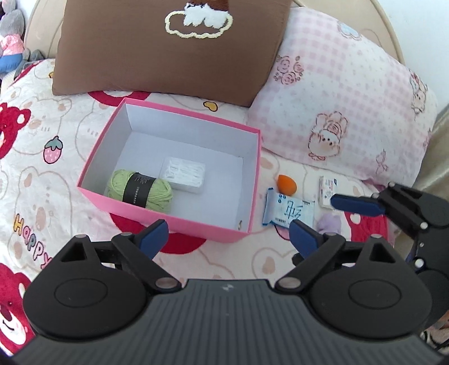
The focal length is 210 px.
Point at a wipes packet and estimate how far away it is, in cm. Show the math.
Location: (283, 208)
Endpoints: (286, 228), (290, 196)
Span in pixels = √((290 − 286)² + (228 − 196)²) = 32 px
True span ≈ 6.8 cm
Depth = focal length × true span / span in pixels = 210 × 6.8 / 32 = 44.6 cm
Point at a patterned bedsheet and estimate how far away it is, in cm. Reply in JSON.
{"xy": [49, 133], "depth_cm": 39.4}
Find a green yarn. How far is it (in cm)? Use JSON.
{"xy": [159, 196], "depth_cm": 33.9}
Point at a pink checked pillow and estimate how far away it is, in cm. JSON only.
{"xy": [337, 105], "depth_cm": 44.6}
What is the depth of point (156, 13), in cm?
35.9
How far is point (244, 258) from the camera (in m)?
0.384
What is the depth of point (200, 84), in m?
0.491
